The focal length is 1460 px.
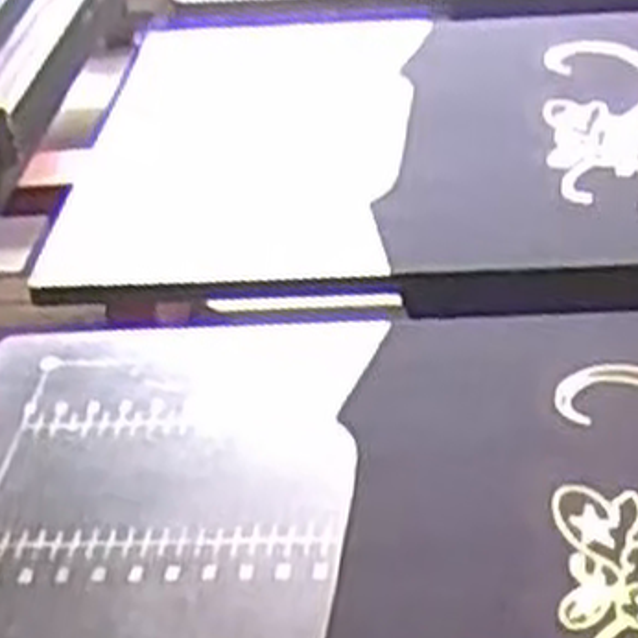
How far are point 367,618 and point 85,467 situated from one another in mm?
222

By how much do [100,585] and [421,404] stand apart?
0.215 m

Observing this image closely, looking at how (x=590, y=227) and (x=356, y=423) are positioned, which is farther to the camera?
(x=590, y=227)

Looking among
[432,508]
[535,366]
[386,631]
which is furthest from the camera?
[535,366]

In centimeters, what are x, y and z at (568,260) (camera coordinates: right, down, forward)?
(17.6, -4.1, 102.1)

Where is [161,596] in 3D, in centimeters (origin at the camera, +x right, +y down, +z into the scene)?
(-8.4, 15.0, 79.9)

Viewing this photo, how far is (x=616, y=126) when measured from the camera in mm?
1169

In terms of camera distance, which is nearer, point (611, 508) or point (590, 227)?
point (611, 508)

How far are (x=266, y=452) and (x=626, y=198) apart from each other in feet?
1.210

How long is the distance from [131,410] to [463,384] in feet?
0.679

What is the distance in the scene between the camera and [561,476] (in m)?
0.819

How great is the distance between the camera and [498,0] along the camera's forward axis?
1.374m

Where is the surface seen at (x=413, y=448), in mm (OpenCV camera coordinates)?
(56, 76, 854)

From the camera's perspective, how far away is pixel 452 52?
4.201 feet

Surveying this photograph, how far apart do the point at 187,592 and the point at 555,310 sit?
0.310m

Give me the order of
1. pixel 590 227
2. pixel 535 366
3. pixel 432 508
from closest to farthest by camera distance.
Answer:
pixel 432 508 → pixel 535 366 → pixel 590 227

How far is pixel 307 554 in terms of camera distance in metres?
0.800

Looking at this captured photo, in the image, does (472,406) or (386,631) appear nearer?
(386,631)

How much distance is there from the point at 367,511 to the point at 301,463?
2.22 inches

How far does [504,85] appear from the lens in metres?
1.236

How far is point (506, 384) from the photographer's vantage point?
90.0 cm

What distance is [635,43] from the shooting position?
130.2cm

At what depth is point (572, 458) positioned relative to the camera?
2.724 ft
